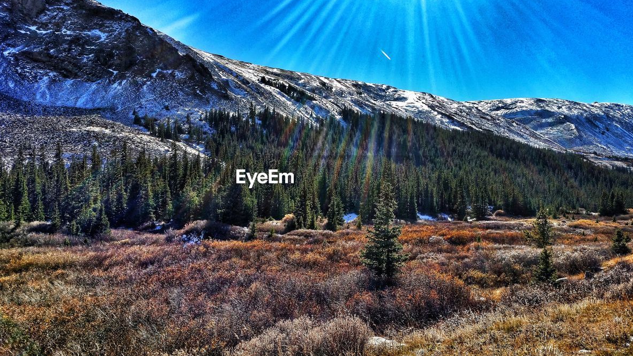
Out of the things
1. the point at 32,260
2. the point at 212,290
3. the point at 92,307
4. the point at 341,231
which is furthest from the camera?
the point at 341,231

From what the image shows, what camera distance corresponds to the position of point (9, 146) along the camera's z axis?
71.1m

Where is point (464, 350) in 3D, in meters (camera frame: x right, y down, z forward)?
(3.21, 3.73, 5.74)

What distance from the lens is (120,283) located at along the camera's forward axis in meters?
12.8

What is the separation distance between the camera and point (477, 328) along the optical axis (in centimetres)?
698

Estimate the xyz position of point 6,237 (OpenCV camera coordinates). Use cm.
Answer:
(-2708, 526, 2463)

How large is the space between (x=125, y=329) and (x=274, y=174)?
5677cm

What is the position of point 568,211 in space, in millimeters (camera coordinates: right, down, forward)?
(74745, 9984, 77078)

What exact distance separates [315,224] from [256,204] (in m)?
11.6

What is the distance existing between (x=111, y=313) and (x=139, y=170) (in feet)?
184

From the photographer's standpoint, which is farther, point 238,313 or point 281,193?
point 281,193

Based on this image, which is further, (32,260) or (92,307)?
(32,260)

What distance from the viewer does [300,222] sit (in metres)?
38.5

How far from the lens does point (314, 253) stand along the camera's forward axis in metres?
20.3

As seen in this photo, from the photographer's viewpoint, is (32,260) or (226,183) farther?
(226,183)

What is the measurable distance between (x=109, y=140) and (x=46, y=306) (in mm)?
89078

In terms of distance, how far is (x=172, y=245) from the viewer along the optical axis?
2186 centimetres

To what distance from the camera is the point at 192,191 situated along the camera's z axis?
50.4 m

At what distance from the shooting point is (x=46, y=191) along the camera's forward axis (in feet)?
164

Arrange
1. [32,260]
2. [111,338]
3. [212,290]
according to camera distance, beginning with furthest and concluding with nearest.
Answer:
[32,260]
[212,290]
[111,338]

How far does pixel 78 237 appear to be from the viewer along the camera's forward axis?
27.1 meters

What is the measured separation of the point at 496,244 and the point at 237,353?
23.6 metres

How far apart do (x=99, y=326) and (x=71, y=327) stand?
2.61 feet
